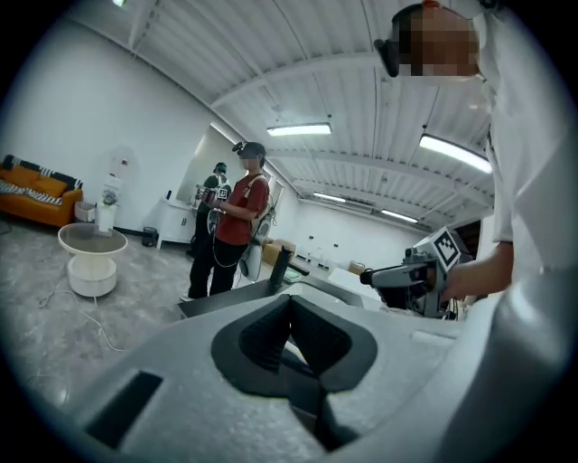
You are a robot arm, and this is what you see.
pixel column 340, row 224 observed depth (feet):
16
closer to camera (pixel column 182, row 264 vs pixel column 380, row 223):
pixel column 182, row 264
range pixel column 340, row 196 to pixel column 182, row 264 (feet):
15
